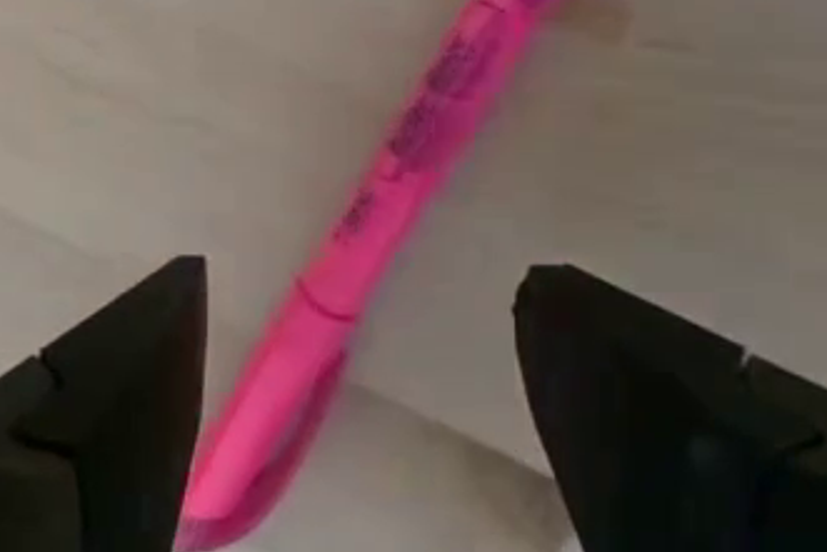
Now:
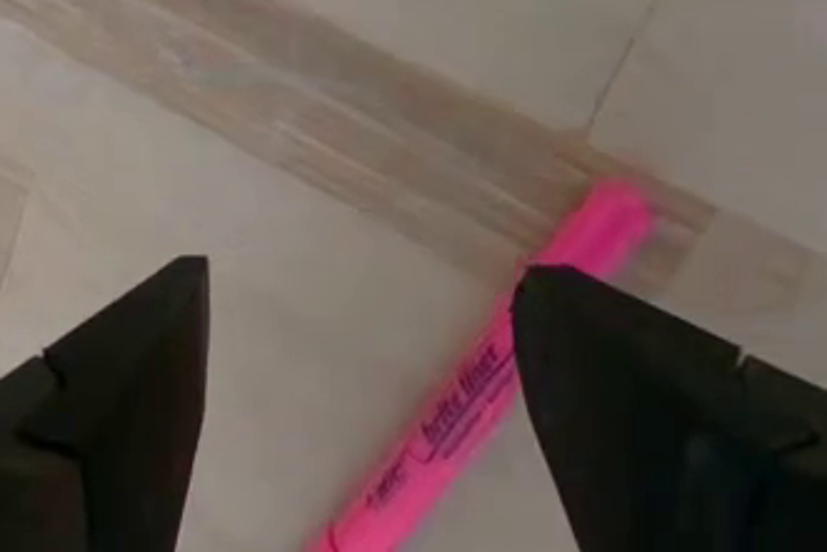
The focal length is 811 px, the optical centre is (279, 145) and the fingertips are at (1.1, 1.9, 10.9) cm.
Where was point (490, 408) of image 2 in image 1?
[467, 106]
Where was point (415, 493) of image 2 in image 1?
[387, 216]
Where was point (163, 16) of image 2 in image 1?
out of view
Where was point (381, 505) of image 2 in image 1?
[350, 238]
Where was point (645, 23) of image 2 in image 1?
out of view
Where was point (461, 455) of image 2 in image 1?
[436, 164]
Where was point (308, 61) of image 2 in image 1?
out of view
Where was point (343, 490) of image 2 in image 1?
[312, 233]
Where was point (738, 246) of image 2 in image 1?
out of view
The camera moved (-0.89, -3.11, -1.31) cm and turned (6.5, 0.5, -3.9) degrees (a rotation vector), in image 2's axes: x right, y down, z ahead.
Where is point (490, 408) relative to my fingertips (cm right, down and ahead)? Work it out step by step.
In image 1: (467, 106)
Lens distortion: small
Corrected for the turn = (467, 106) rotated by (-6.5, -0.5, 3.9) degrees = (459, 211)
Shift in y = 211 - 408 = -197 px
Pixels from centre = 211 - 145 = 66 px
Depth = (focal length * move down - pixels from centre * move ahead) / shift = (811 * (-3.11) - 66 * (-1.31)) / (-197) = (-2522.21 - (-86.46)) / (-197) = -2435.75 / (-197) = 12.4 cm
Right of the camera = (x - centre x) * depth / focal length = (490 - 279) * 12.4 / 811 = 3.2 cm
Down from the camera = (y - centre y) * depth / focal length = (408 - 145) * 12.4 / 811 = 4.0 cm
From the fingertips = (right, down, depth) - fingertips = (3.2, 4.0, 12.4) - (1.1, 1.9, 10.9) = (2.1, 2.1, 1.5) cm
Is that point where the fingertips would close? no
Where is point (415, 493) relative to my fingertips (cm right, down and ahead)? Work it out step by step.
In image 1: (387, 216)
Lens distortion: small
Corrected for the turn = (387, 216) rotated by (-6.5, -0.5, 3.9) degrees = (373, 317)
Shift in y = 317 - 493 = -176 px
Pixels from centre = 317 - 145 = 172 px
Depth = (focal length * move down - pixels from centre * move ahead) / shift = (811 * (-3.11) - 172 * (-1.31)) / (-176) = (-2522.21 - (-225.32)) / (-176) = -2296.89 / (-176) = 13.1 cm
Right of the camera = (x - centre x) * depth / focal length = (415 - 279) * 13.1 / 811 = 2.2 cm
Down from the camera = (y - centre y) * depth / focal length = (493 - 145) * 13.1 / 811 = 5.6 cm
From the fingertips = (right, down, depth) - fingertips = (2.2, 5.6, 13.1) - (1.1, 1.9, 10.9) = (1.1, 3.7, 2.2) cm
Is that point where the fingertips would close? no
